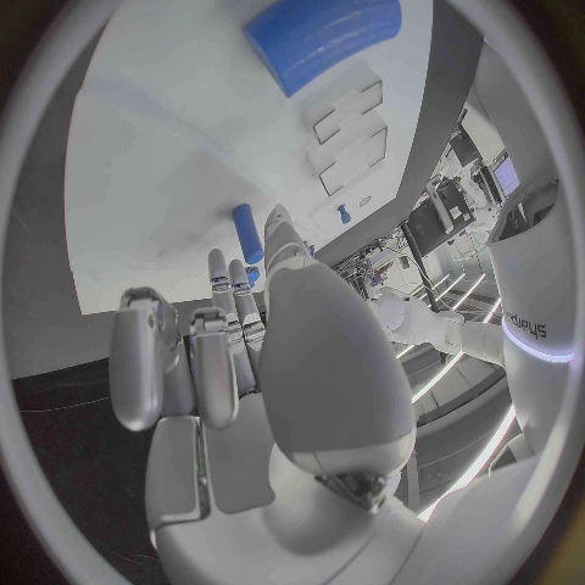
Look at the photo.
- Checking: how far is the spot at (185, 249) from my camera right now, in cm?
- 14.6 centimetres
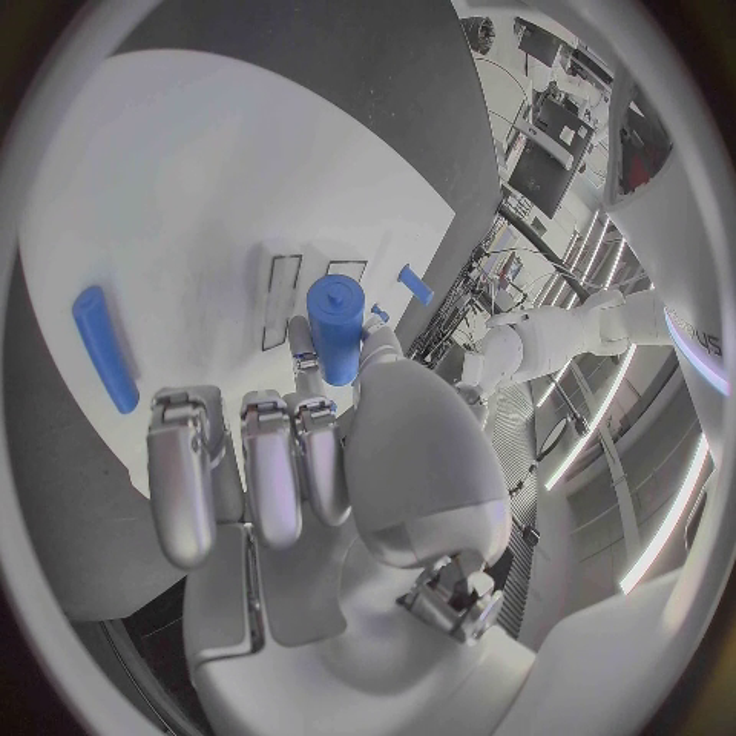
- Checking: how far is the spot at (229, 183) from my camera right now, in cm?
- 6.4 centimetres
